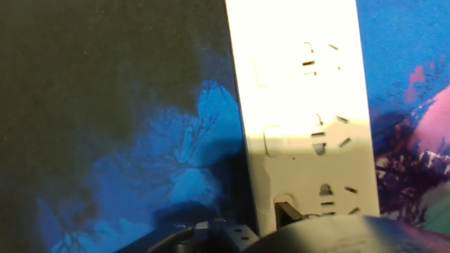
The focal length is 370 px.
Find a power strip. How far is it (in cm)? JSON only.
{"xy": [293, 16], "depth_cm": 21.4}
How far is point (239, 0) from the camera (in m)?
0.216
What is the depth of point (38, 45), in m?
0.251
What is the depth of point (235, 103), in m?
0.249
